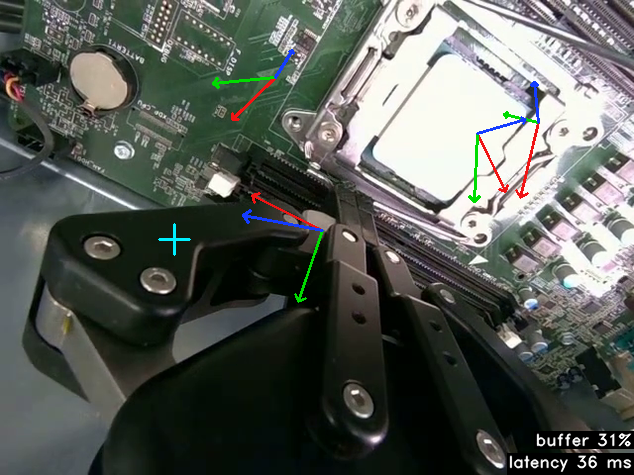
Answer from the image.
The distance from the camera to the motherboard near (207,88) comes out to 5.6 in.
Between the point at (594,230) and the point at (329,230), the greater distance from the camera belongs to the point at (594,230).
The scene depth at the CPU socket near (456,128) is 5.4 in.
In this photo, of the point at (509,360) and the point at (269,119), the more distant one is the point at (269,119).
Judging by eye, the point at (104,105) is 5.6 in from the camera.
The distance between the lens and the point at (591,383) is 7.8 in.
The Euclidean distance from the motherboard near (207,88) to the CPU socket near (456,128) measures 3.5 in.
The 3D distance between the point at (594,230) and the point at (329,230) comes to 4.9 in.
